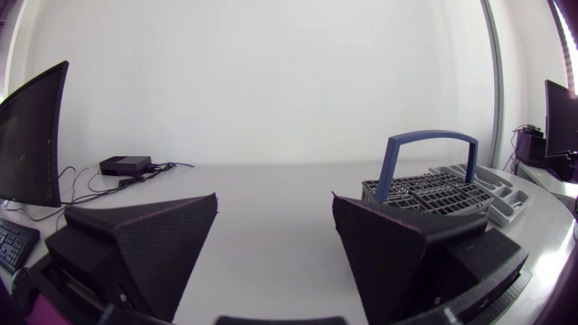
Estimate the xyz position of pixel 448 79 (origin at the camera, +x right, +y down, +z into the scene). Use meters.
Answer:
(0.872, -0.351, 0.756)

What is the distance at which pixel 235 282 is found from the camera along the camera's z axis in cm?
25.0

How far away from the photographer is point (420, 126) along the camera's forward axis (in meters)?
0.805

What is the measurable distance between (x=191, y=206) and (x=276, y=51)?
75.3 centimetres

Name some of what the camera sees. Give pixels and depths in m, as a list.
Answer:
- basket (433, 188): 0.263 m

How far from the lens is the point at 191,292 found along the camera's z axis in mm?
219

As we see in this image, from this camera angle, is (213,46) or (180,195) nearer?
(180,195)

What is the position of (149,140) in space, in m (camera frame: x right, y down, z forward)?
(-0.584, -0.031, 0.779)

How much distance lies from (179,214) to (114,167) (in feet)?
2.788

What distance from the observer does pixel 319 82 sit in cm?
75.4

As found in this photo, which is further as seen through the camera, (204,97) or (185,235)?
(204,97)

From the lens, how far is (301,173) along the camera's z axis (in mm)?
722

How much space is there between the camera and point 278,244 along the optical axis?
347mm

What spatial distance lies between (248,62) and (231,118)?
8.94 inches

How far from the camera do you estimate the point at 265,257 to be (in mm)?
309

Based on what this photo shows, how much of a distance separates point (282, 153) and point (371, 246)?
74.8 centimetres

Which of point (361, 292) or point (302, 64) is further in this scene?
point (302, 64)

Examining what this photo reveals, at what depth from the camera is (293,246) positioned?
340 millimetres
